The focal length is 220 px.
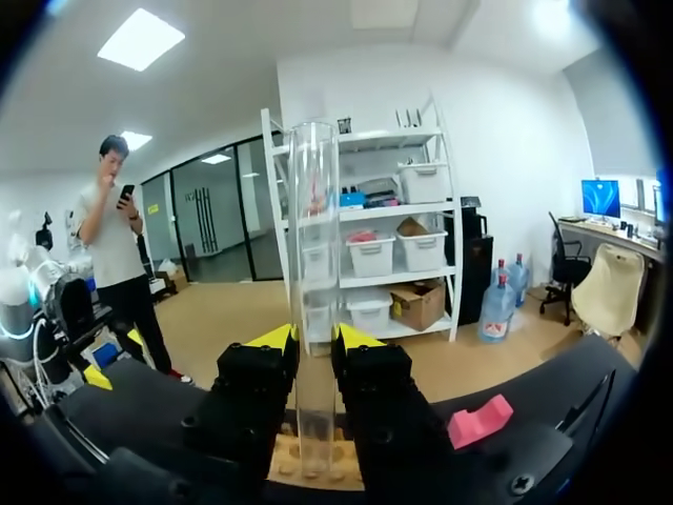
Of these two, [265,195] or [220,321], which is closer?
[220,321]

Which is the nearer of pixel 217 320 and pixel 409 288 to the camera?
pixel 409 288

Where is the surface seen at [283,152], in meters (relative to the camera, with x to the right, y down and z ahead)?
(-0.241, -0.579, 1.288)

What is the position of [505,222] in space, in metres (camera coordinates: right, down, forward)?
(1.662, -0.203, 1.502)

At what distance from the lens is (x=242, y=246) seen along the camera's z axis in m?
3.521

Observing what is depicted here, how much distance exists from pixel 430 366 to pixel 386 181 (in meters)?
1.242

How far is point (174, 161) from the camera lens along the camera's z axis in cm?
343.9

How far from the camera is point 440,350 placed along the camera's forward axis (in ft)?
4.160

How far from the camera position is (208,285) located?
3539 millimetres

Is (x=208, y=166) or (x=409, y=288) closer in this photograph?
(x=409, y=288)

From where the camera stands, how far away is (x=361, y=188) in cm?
140.2

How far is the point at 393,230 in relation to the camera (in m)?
1.646

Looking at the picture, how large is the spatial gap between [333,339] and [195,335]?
242.3 centimetres

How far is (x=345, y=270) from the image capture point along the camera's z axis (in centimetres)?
148.9

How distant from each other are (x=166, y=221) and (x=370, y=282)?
14.164ft

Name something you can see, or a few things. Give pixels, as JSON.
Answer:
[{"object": "clear test tube", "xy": [313, 210]}, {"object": "pink block", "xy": [480, 421]}]

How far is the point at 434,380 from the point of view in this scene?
1.021m

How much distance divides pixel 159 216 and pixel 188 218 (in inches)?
38.36
